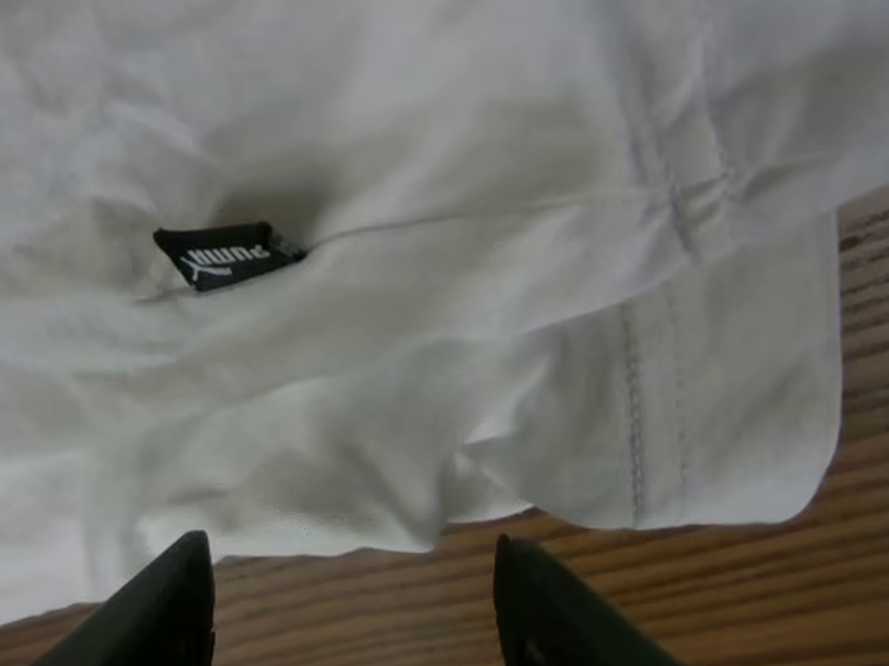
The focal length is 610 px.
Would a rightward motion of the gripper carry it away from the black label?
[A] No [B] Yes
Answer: B
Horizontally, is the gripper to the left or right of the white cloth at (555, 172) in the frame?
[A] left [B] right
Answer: A
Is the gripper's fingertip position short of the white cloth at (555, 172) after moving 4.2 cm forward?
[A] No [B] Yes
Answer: A
